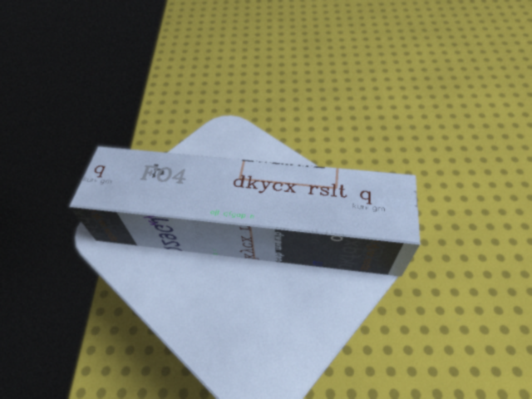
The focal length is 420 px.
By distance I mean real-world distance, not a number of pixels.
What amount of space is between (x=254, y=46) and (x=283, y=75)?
70 millimetres

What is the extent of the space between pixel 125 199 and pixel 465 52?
1.638ft

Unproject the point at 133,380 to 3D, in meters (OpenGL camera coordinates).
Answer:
(-0.105, -0.143, -0.331)

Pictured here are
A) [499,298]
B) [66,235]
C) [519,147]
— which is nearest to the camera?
[499,298]

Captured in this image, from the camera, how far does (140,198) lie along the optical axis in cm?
21.6

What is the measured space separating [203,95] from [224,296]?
1.124ft

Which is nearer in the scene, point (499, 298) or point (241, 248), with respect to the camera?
point (241, 248)

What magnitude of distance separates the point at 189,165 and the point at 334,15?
462 mm

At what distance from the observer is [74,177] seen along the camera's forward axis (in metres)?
1.251

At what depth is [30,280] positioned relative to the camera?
106.9 cm

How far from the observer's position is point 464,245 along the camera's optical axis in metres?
0.386

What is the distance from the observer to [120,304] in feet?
1.203

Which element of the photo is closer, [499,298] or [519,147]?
[499,298]

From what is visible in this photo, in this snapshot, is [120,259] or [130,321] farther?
[130,321]

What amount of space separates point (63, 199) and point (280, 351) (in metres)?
1.162

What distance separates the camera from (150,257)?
241mm

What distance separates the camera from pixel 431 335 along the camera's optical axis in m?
0.342

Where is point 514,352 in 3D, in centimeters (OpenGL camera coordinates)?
(19.7, -12.2, -33.3)

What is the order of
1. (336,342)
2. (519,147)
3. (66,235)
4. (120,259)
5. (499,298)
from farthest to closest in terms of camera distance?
(66,235) → (519,147) → (499,298) → (120,259) → (336,342)

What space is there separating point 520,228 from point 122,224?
1.182 ft

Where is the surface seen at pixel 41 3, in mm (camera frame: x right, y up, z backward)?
(-957, 836, -1785)

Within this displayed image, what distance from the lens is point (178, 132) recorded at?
0.479 metres

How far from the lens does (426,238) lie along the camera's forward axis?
392 millimetres
